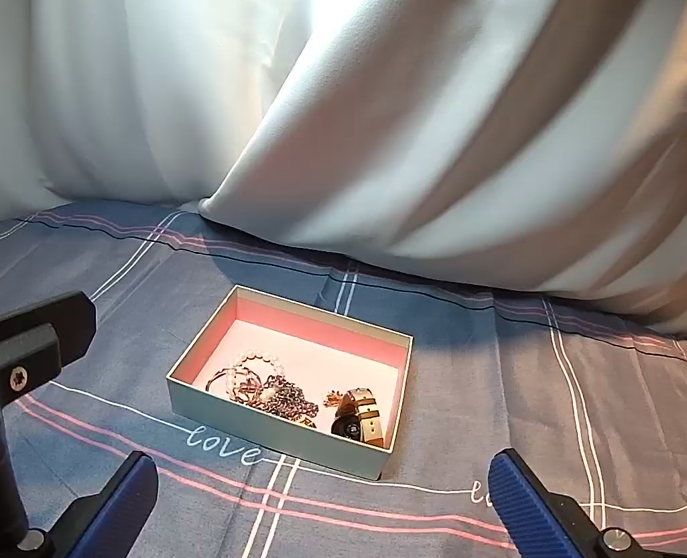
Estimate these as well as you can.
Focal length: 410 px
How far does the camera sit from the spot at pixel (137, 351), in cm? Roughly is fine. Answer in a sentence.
The spot at pixel (137, 351) lies at roughly 40 cm from the camera.
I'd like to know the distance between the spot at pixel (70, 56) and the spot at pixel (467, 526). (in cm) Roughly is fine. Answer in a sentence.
A straight line from the spot at pixel (70, 56) to the spot at pixel (467, 526) would be 70 cm long.
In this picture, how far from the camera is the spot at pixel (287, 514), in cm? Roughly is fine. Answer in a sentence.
The depth of the spot at pixel (287, 514) is 29 cm.
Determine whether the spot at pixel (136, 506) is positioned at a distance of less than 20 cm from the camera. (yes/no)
Yes
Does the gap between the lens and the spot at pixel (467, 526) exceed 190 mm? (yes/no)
Yes
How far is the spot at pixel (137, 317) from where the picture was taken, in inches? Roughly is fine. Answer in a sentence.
The z-distance from the camera to the spot at pixel (137, 317) is 18 in.
